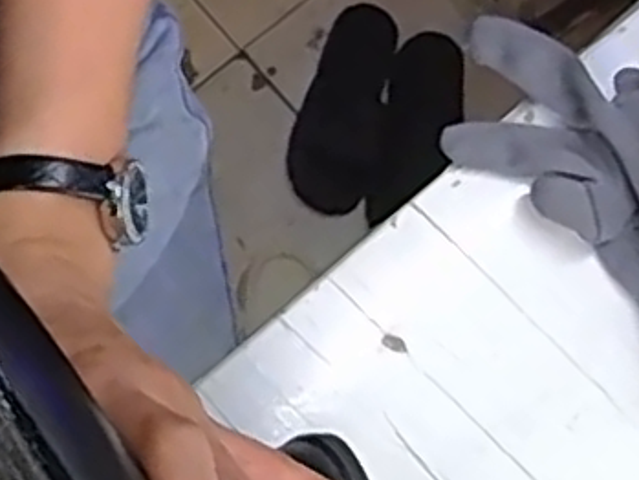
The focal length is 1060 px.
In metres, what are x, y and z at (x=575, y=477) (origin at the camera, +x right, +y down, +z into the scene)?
(0.097, 0.090, 0.412)

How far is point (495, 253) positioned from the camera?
426 millimetres

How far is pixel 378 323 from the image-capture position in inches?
16.41

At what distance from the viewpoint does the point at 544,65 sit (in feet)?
1.402

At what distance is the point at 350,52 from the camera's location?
1.242 meters

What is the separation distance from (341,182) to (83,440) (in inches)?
40.33

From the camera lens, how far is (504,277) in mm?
423

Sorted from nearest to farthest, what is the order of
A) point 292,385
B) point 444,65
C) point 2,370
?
1. point 2,370
2. point 292,385
3. point 444,65

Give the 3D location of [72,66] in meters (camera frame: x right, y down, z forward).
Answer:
(-0.080, -0.056, 0.337)

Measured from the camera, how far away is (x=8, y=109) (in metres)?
0.332

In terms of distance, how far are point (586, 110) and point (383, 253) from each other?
97 millimetres

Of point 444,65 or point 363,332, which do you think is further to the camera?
point 444,65

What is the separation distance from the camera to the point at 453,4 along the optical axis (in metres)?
1.284

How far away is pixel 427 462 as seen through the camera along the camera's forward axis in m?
0.411

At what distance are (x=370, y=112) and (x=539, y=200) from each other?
2.692ft

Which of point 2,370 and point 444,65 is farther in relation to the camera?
point 444,65

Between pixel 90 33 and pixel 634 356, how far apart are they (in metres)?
0.241

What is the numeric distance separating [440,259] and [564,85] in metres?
0.085

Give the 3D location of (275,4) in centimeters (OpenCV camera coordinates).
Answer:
(-5.3, -28.6, 127.8)

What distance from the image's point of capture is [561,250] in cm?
43.0

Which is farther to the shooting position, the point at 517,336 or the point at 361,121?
the point at 361,121

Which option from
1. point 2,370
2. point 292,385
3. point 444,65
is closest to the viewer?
point 2,370

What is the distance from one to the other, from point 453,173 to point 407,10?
88.3cm
